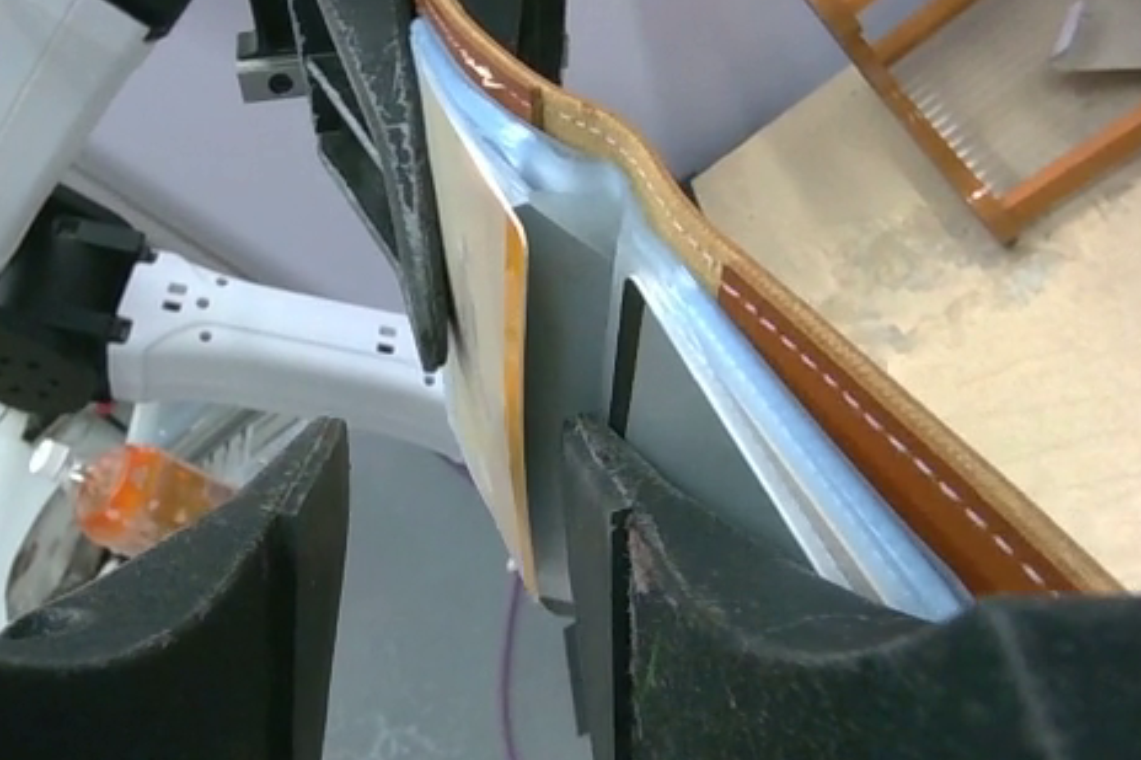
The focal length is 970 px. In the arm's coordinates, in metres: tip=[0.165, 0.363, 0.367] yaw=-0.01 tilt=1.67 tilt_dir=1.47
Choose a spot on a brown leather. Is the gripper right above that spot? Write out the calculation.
Brown leather: pixel (977, 522)
Going straight down, the gripper lands at: (502, 462)
Error right in the image ≈ 0.062 m
Error up in the image ≈ -0.044 m
Image right, in the arm's axes = (cos(yaw), sin(yaw)) = (cos(-0.01), sin(-0.01)) = (1.000, -0.010)
Image up, in the arm's axes = (-sin(yaw), cos(yaw)) = (0.010, 1.000)
Move = error right * image right + error up * image up = 0.062 * (1.000, -0.010) + (-0.044) * (0.010, 1.000) = (0.062, -0.045) m
Target = tip + move = (0.165, 0.363) + (0.062, -0.045) = (0.227, 0.318) m
Length of the move = sqrt(0.062^2 + (-0.045)^2) = 0.077 m
Lined up (within 0.02 m)? 0.077 >= 0.02, so no
